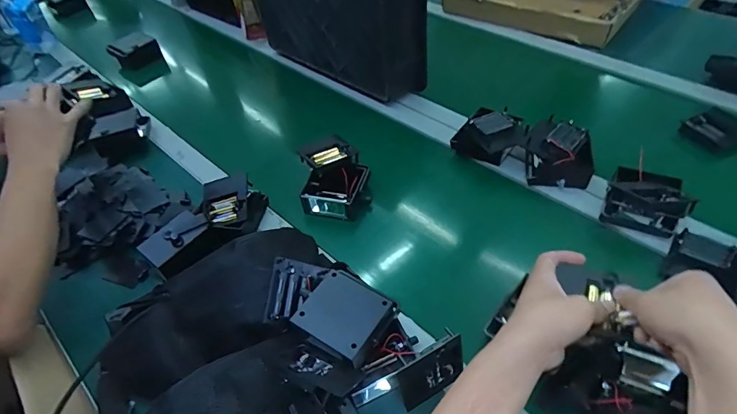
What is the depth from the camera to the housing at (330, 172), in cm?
67.8
